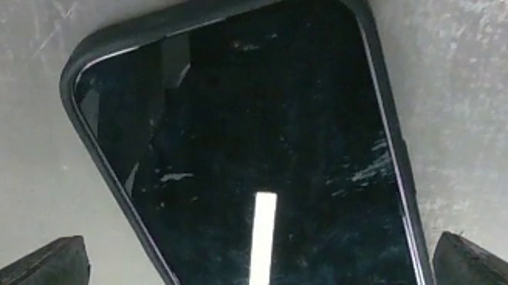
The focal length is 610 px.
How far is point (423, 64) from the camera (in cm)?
14.8
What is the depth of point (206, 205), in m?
0.162
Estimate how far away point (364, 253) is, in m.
0.171
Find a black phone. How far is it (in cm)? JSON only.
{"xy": [234, 118], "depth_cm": 14.6}
